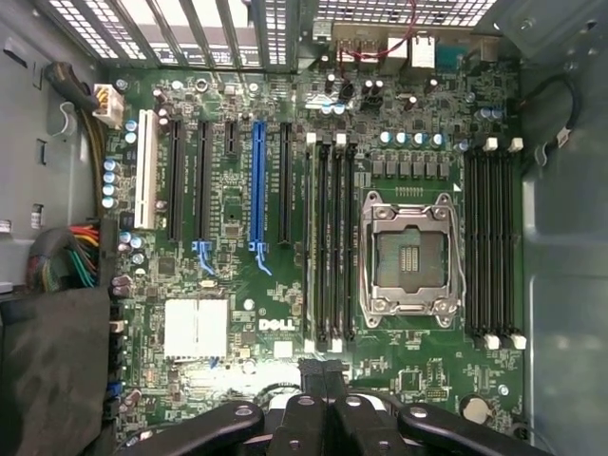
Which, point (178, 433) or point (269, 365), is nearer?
point (178, 433)

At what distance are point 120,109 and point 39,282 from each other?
0.138 meters

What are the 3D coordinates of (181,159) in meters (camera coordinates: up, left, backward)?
(0.055, 0.091, -0.281)

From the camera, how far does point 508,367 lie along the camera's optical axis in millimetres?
288

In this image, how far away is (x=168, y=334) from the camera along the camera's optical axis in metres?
0.268

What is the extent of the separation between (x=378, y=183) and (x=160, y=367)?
8.47 inches

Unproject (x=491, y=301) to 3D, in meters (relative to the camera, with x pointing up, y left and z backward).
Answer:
(-0.053, -0.145, -0.287)

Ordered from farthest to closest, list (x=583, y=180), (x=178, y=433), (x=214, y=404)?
(x=214, y=404), (x=583, y=180), (x=178, y=433)

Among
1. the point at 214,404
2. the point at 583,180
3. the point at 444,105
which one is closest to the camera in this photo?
the point at 583,180

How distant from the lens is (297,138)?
0.950 feet

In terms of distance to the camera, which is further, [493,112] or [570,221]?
[493,112]

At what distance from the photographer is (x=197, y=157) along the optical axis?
280 mm

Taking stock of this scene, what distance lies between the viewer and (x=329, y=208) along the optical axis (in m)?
0.286

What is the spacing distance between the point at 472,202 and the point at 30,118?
30.1 cm

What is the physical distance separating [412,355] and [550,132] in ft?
0.631

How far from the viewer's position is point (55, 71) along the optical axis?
8.64 inches

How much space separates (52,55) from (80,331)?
0.556 ft

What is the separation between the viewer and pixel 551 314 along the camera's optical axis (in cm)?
26.3

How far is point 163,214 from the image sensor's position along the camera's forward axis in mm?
281

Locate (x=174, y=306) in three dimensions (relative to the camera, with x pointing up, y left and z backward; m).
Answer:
(-0.054, 0.093, -0.271)

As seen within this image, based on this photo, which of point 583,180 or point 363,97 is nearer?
point 583,180

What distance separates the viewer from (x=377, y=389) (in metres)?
0.282

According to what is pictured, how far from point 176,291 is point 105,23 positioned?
0.183 meters
